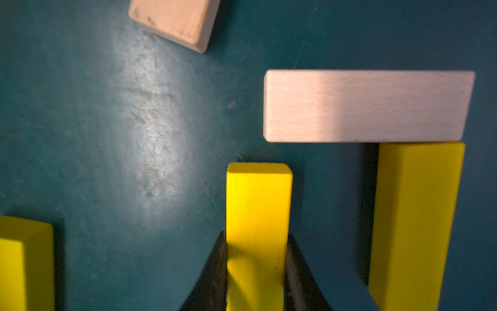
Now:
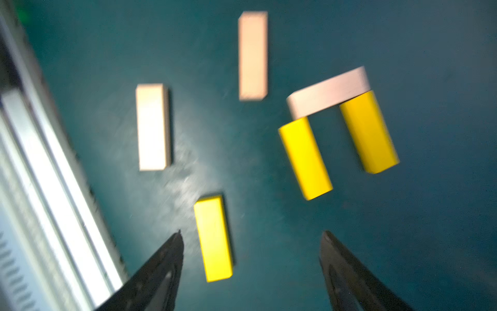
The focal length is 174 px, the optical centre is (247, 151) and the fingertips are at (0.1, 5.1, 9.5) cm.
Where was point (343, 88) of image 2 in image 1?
[409, 110]
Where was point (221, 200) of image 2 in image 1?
[50, 234]
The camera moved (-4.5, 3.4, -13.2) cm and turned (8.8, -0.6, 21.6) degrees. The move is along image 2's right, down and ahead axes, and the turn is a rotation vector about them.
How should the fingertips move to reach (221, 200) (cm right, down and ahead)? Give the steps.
In image 1: (50, 234)
Lens distortion: small
Without the rotation = (50, 234) rotated by (-8.8, 0.6, -21.6) degrees = (84, 346)
Shift in y = 346 - 200 = 146 px
Pixels from centre = 346 - 151 = 195 px
Depth = (focal length * move down - pixels from centre * move ahead) / shift = (174 * 3.4 - 195 * (-13.2)) / 146 = (591.6 - (-2574)) / 146 = 3165.6 / 146 = 21.7 cm
Right of the camera ~ -3.2 cm
Down from the camera ~ 5.7 cm
From the fingertips = (right, down, depth) - fingertips = (-3.2, 5.7, 21.7) - (0.1, 5.1, 9.5) = (-3.3, 0.6, 12.2) cm
Between the fingers? no
